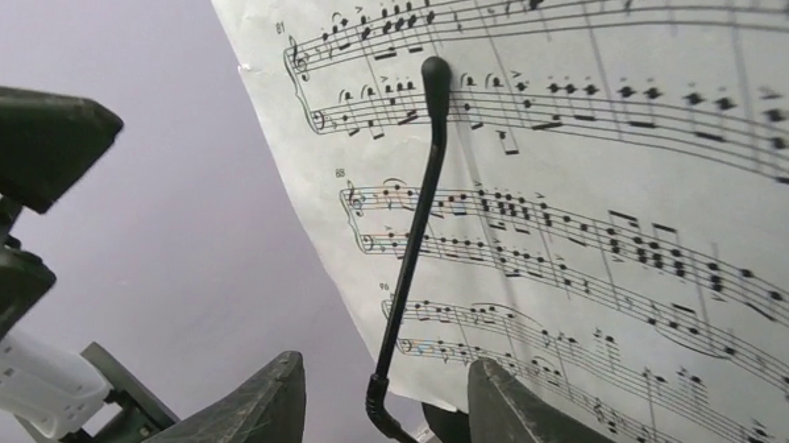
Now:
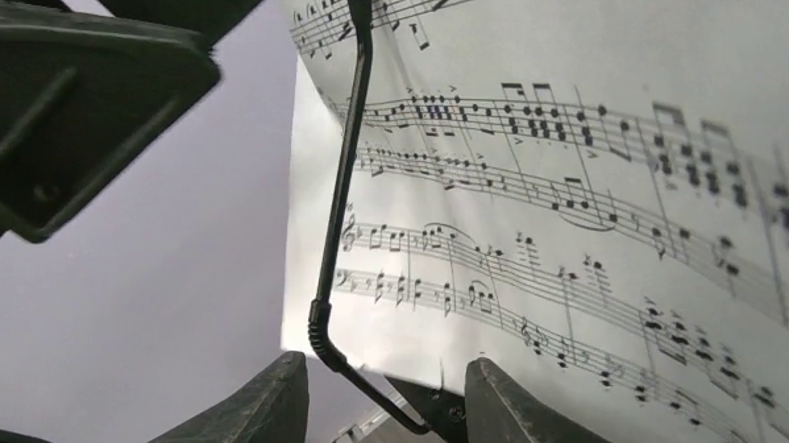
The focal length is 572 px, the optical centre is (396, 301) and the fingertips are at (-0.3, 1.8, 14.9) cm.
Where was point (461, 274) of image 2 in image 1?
[521, 349]
